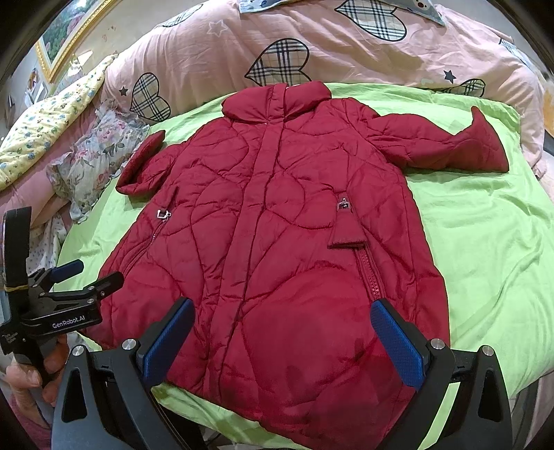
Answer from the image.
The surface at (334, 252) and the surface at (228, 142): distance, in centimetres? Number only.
30.8
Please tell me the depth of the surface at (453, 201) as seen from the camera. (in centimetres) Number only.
23.5
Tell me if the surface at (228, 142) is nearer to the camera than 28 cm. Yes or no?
no
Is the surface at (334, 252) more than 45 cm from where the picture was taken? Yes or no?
no
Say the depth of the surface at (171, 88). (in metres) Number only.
0.467
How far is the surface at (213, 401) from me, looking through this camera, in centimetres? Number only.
17.2
